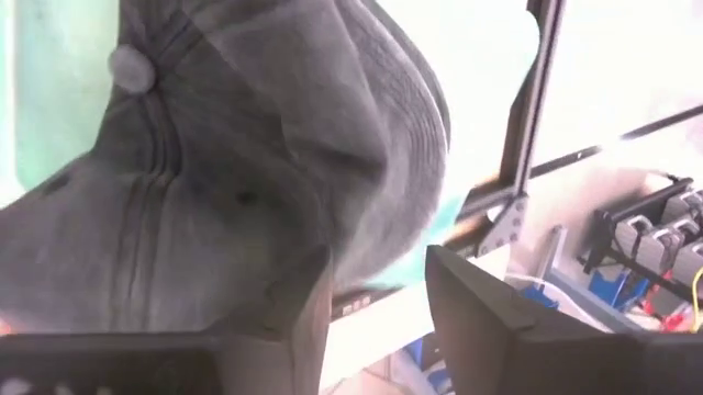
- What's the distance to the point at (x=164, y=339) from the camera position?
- 3.4cm
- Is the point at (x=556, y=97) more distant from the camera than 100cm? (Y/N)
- Y
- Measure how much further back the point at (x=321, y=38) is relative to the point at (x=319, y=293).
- 2.6cm
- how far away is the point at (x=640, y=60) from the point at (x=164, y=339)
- 251.3cm
